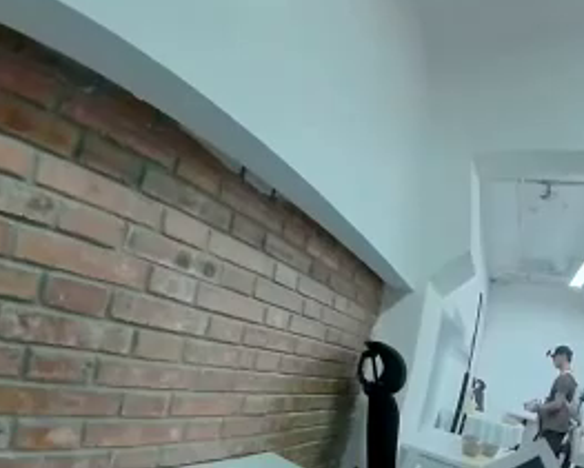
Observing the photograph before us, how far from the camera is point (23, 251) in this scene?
1.189 feet

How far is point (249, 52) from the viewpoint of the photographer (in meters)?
0.588

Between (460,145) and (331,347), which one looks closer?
(331,347)

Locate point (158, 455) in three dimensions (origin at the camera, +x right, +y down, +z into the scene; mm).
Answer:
(-240, 436, 527)

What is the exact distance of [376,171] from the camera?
105.8 cm

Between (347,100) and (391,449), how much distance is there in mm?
953

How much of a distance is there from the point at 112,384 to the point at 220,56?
0.577 m

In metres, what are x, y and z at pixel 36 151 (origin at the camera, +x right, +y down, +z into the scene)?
(-0.347, -0.136, 0.389)

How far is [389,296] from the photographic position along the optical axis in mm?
1488

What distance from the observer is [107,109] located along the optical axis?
0.489 meters

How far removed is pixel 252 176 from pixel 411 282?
0.914m

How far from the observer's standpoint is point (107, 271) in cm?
47.4

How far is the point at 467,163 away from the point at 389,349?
952mm

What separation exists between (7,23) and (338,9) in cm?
85.4

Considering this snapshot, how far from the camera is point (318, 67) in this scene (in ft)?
2.607

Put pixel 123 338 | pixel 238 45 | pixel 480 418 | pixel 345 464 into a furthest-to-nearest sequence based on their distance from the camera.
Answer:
1. pixel 480 418
2. pixel 345 464
3. pixel 238 45
4. pixel 123 338

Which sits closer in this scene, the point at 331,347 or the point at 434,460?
the point at 331,347

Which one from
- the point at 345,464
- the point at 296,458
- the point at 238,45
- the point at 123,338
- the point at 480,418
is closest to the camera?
the point at 123,338

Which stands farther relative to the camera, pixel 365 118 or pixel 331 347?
pixel 331 347

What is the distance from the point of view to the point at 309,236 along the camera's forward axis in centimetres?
99.5

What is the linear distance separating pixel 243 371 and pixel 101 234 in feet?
1.552

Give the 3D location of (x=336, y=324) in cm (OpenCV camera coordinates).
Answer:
(15.9, 30.3, 114.7)

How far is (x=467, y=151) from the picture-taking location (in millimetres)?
1567
